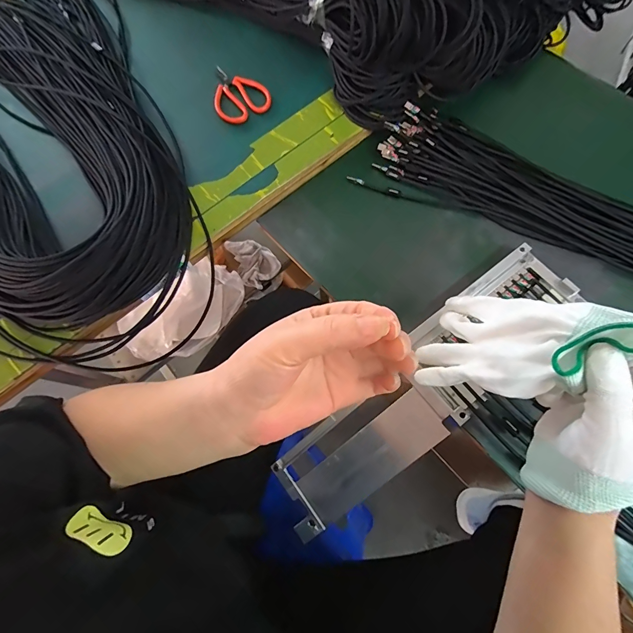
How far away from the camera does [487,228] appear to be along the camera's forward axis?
16.84 inches

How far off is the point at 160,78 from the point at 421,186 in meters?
0.440

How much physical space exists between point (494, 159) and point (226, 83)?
39.2 centimetres

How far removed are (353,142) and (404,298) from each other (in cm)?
23.0

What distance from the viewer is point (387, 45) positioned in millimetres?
411

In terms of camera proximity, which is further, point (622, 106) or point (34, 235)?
point (622, 106)

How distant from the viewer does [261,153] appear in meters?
0.459

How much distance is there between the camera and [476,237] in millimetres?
422

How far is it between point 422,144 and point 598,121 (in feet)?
1.054

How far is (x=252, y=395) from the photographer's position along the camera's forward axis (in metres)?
0.201

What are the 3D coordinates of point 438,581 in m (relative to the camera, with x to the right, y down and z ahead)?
(0.132, 0.289, 0.380)

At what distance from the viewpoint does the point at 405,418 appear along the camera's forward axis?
14.10 inches

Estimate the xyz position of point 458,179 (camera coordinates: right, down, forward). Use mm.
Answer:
(181, -175, 447)

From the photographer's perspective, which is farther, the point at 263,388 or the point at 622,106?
the point at 622,106

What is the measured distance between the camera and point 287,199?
45.2 centimetres

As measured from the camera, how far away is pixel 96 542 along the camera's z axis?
0.709 ft

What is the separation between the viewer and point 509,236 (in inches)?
16.61

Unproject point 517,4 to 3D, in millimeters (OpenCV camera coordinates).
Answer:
(265, -411, 461)

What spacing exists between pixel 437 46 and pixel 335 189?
0.647 feet

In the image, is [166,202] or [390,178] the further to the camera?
[390,178]

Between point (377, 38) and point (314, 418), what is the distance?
0.437 metres

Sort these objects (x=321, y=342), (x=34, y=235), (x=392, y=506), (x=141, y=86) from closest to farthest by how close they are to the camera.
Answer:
(x=321, y=342)
(x=34, y=235)
(x=141, y=86)
(x=392, y=506)

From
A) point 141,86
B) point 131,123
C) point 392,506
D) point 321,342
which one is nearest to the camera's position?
point 321,342
